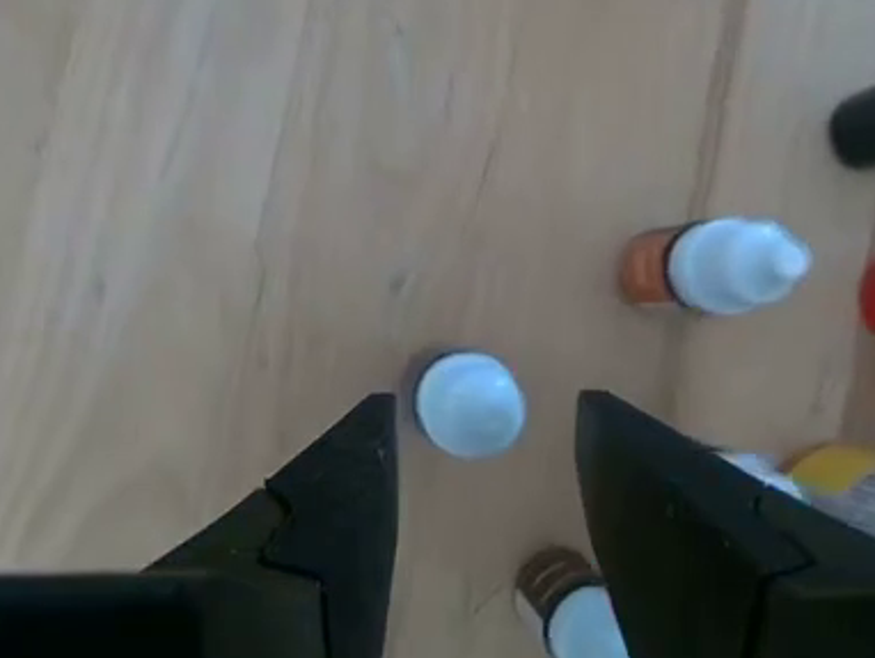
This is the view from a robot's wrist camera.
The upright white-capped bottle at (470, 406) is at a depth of 14.1 centimetres.
